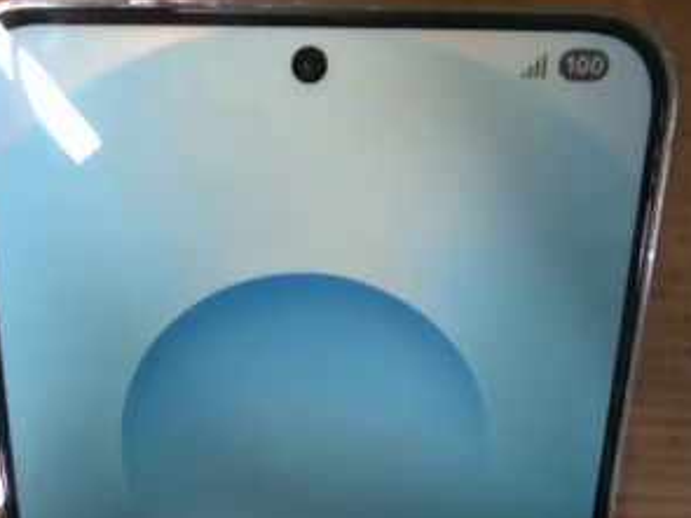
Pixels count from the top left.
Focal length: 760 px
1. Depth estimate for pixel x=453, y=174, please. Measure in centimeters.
roughly 7.6 centimeters
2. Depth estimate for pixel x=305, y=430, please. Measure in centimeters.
roughly 8.1 centimeters
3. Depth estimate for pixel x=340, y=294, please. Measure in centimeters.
roughly 7.9 centimeters
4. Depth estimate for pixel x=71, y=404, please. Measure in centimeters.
roughly 8.0 centimeters
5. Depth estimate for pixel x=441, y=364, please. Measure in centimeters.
roughly 8.1 centimeters
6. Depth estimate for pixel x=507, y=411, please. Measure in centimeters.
roughly 8.2 centimeters
